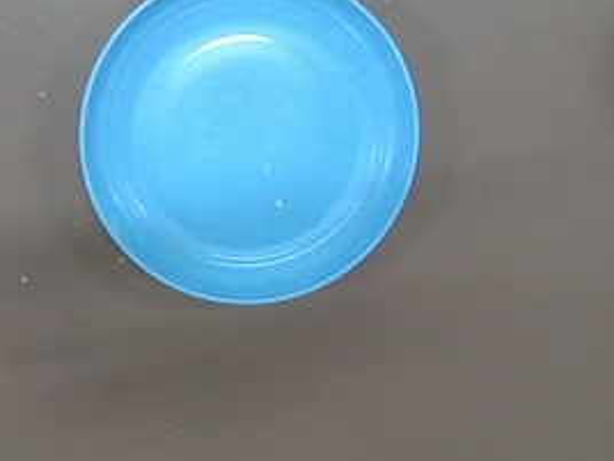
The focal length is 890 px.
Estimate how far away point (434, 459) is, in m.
0.591
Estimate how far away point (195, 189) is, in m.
0.538
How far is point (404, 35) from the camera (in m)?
0.532
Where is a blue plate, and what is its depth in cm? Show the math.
Position in the image: (253, 104)
Opposite edges: (81, 135), (418, 135)
Apparent size = 418 - 81 = 337 px
Actual size ~ 19.8 cm
Distance = focal length * actual size / apparent size = 890 * 19.8 / 337 = 52.3 cm
